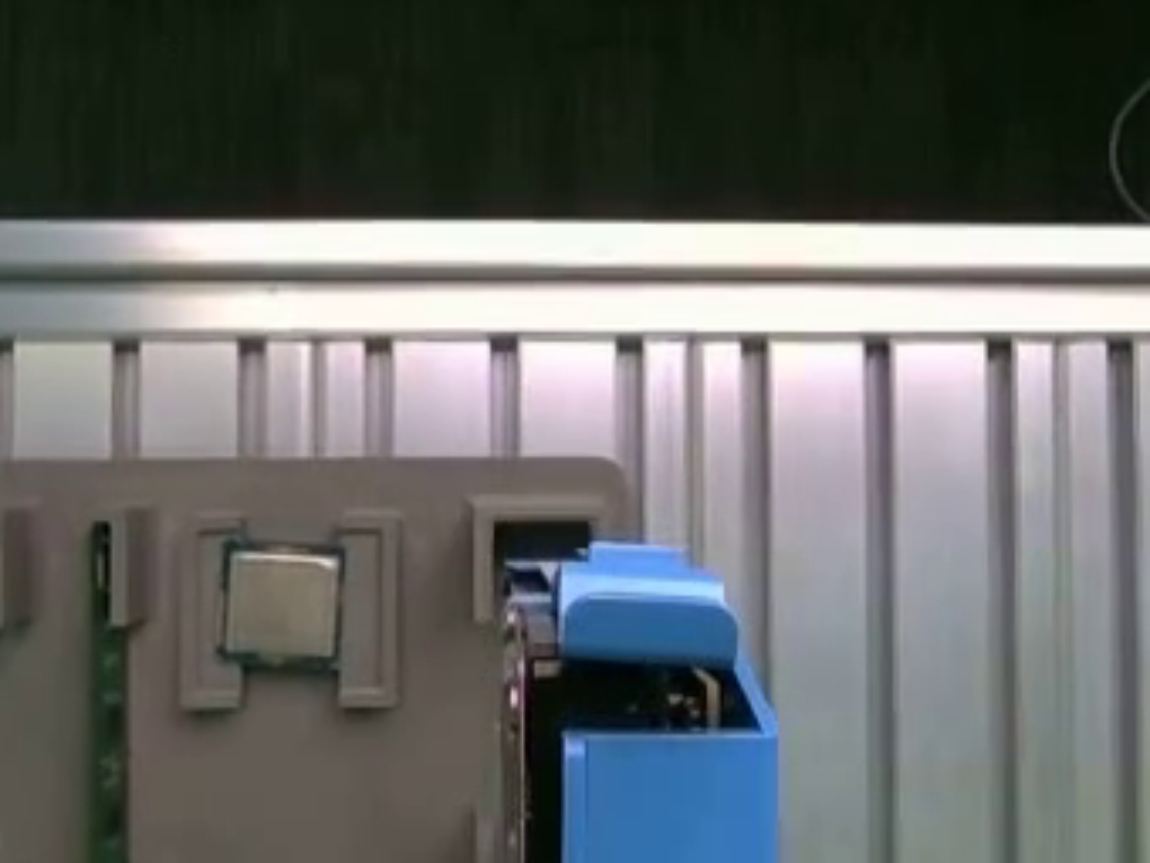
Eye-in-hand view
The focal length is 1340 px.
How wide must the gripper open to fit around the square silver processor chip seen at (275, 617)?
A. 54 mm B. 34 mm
B.
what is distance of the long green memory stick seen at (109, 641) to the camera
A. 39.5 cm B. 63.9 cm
A.
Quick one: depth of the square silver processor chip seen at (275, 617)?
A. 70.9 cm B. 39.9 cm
B.
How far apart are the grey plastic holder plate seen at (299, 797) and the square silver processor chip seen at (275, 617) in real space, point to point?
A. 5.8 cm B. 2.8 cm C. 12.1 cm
A.
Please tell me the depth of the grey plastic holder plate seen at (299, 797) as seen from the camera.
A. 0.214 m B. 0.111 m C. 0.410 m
C.
